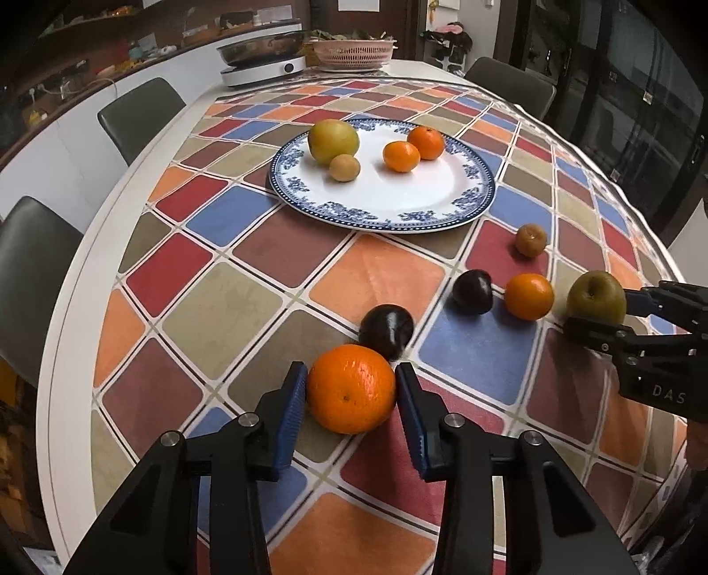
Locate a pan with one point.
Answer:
(263, 60)

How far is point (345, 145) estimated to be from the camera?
21.8cm

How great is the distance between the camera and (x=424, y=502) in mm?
103

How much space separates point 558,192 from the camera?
0.811 feet

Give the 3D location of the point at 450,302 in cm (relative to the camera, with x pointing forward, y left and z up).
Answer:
(16.3, -6.2, -0.1)

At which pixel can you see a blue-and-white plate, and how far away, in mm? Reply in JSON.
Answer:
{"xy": [443, 208], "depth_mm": 199}

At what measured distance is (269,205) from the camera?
0.22m

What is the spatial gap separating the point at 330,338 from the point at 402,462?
78 millimetres

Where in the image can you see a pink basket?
(354, 53)

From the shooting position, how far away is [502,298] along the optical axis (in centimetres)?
16.5

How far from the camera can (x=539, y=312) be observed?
139 millimetres

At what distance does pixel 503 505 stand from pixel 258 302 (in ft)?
0.62

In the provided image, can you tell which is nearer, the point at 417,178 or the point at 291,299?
the point at 291,299

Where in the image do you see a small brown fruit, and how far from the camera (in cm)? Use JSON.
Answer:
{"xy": [344, 167], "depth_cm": 21.2}

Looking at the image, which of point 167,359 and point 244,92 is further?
point 244,92

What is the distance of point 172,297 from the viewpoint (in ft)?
0.55

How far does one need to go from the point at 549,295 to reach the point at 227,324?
203 millimetres

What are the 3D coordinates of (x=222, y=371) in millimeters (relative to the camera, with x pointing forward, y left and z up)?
(140, 74, -41)

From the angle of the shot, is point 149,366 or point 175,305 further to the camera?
point 175,305

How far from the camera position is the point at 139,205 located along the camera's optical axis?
0.24 m

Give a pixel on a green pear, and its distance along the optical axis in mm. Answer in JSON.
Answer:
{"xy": [333, 142], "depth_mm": 213}

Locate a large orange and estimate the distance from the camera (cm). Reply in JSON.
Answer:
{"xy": [351, 389], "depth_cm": 10.1}
